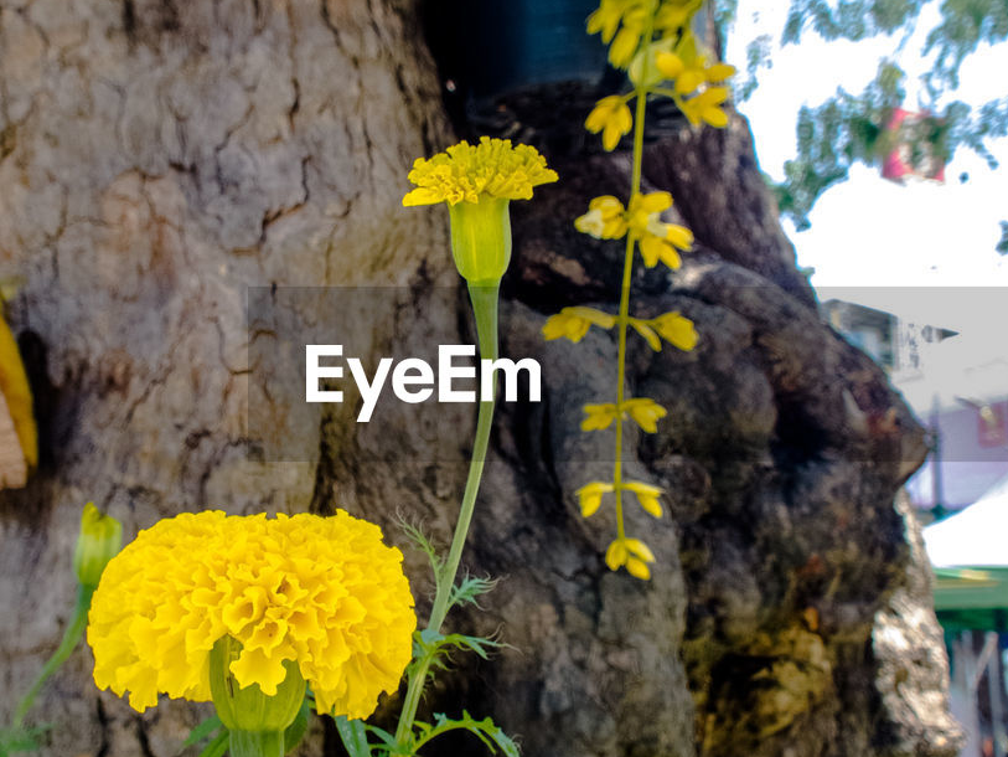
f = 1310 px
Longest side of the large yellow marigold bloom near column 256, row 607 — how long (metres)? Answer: 0.070
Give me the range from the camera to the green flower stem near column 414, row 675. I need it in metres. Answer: 0.356
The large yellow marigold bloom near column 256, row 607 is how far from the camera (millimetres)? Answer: 281
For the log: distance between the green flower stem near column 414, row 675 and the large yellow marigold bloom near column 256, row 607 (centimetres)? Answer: 8.9
